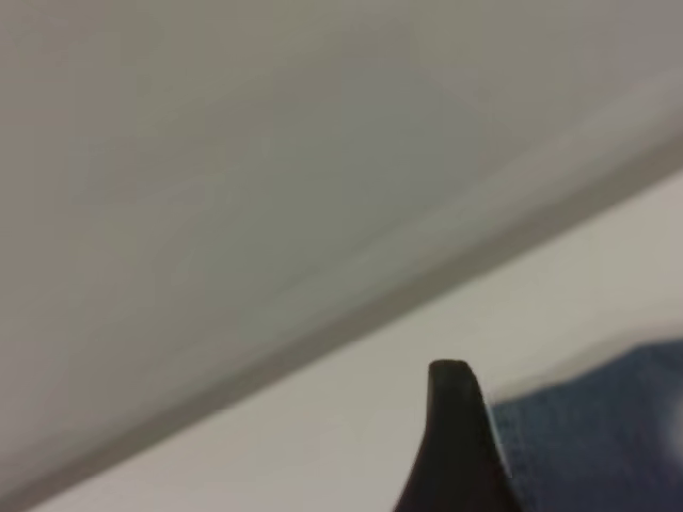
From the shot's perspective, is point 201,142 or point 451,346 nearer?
point 201,142

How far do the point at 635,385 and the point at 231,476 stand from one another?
1.105ft

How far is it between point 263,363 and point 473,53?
0.328 metres

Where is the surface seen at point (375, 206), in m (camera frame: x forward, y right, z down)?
(0.529, 0.022, -0.047)

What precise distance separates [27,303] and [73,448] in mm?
213

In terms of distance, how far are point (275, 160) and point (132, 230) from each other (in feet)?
0.364

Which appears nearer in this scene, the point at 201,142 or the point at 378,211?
the point at 201,142

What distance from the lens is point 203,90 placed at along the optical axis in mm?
403

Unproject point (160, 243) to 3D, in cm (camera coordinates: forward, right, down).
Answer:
(47.5, -13.6, -1.5)

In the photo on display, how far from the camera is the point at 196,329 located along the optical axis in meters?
0.559

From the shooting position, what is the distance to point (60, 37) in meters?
0.350

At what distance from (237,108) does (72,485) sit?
0.386 meters

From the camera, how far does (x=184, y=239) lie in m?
0.480

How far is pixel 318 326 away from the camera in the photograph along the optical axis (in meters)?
0.613

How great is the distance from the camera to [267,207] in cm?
48.9

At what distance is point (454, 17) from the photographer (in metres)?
0.434

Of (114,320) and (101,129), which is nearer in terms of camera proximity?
(101,129)

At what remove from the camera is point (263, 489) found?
0.552 metres

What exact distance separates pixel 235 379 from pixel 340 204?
0.207m

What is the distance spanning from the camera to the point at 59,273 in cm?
46.0

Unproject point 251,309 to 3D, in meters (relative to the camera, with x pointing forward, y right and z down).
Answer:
(0.571, -0.085, 0.040)
